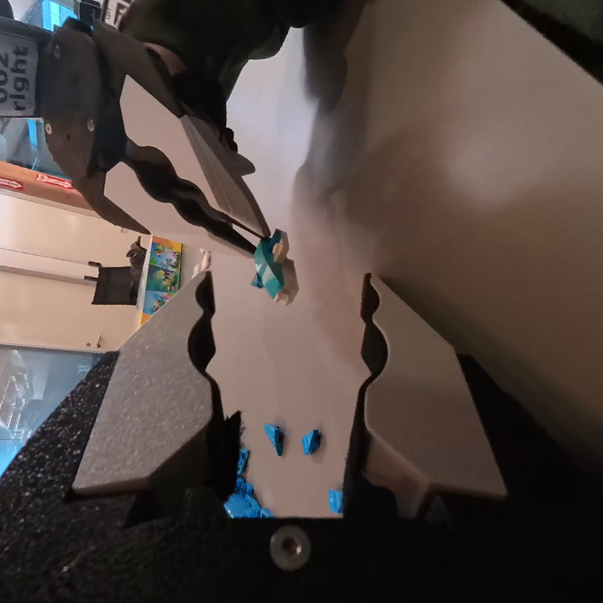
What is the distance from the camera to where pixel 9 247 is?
396.7 cm

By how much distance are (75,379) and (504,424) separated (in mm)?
4415

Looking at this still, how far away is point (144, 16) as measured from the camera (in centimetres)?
20.6

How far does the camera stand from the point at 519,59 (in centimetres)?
11.2

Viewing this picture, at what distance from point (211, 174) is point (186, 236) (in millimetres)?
34

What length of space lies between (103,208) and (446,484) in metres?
0.214

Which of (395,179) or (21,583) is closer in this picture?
(21,583)

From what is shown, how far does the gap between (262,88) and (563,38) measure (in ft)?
1.075

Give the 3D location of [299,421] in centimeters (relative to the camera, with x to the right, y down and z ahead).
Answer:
(-0.2, 6.6, 18.7)

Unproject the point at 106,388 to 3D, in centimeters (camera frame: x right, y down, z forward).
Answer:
(-4.6, 2.0, 7.8)

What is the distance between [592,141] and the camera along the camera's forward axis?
90 mm

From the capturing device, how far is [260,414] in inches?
9.17

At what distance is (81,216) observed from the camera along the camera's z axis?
4.699 meters

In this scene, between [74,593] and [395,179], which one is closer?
[74,593]

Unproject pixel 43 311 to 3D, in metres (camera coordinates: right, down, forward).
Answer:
(-2.972, 0.113, 3.790)

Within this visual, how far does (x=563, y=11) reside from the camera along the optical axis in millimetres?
100

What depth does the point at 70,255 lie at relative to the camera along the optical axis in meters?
4.307

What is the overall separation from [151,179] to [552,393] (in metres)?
0.192

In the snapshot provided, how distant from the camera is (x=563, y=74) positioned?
99 mm

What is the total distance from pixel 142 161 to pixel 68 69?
59mm
